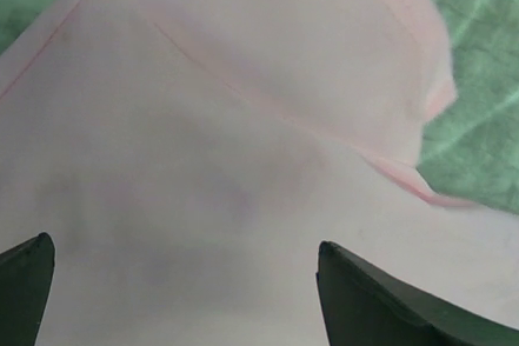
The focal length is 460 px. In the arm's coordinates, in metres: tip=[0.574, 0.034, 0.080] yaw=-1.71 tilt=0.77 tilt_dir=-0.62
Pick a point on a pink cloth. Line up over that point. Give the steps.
Pink cloth: pixel (212, 110)
Spot straight below the gripper: (135, 208)
Offset right in the picture: about 0.034 m
Offset up in the picture: about 0.042 m
Picture right, in the arm's axes = (cos(yaw), sin(yaw)) = (cos(-1.71), sin(-1.71)) = (-0.139, -0.990)
Picture up, in the arm's axes = (-sin(yaw), cos(yaw)) = (0.990, -0.139)
Move = offset right * picture right + offset up * picture up = 0.034 * (-0.139, -0.990) + 0.042 * (0.990, -0.139) = (0.037, -0.039) m
New position = tip + move = (0.574, 0.034) + (0.037, -0.039) = (0.611, -0.005) m
Distance to move = sqrt(0.037^2 + (-0.039)^2) = 0.054 m
Lined up to begin with (within 0.02 m)? 0.054 >= 0.02, so no
